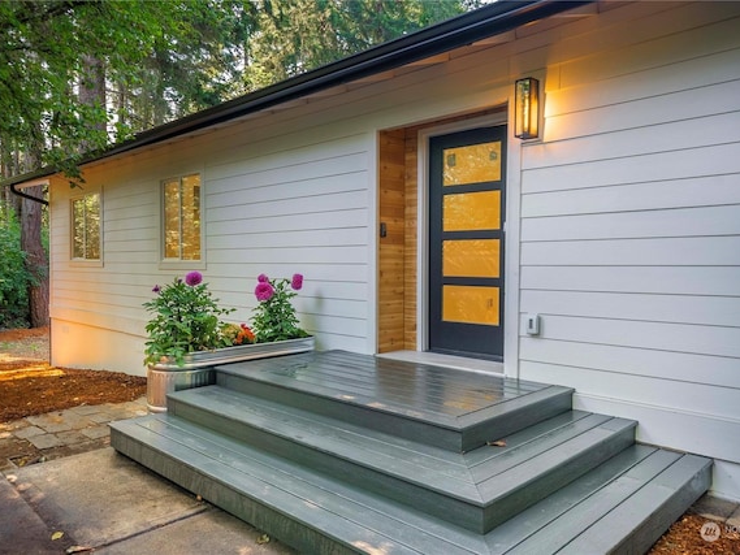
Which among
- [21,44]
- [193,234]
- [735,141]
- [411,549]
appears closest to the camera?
[411,549]

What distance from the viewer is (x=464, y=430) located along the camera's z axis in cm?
238

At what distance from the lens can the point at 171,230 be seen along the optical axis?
7.02 m

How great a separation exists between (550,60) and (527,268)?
1374 millimetres

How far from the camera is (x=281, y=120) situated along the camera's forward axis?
17.2 feet

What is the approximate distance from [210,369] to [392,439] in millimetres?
1959

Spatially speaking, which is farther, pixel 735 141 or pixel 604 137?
pixel 604 137

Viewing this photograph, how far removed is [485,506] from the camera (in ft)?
6.25

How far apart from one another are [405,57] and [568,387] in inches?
97.3

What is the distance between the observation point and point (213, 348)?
4119 millimetres

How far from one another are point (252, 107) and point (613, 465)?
13.5 feet

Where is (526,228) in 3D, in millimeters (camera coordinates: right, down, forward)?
(1065, -337, 3389)

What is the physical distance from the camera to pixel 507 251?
11.4 feet

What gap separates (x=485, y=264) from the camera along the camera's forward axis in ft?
13.2

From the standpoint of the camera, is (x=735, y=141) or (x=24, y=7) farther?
(x=24, y=7)

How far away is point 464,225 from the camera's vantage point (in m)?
4.17

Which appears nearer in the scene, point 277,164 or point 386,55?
point 386,55

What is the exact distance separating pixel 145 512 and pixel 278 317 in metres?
2.30

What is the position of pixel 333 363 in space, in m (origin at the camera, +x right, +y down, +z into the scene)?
(-0.30, 0.70, 4.08)

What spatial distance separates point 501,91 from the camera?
3502 mm

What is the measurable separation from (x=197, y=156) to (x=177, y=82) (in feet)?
18.3

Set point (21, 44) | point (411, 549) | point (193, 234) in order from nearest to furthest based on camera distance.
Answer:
point (411, 549) → point (21, 44) → point (193, 234)

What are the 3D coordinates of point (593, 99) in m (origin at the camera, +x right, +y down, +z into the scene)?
(1.39, -1.11, 3.07)
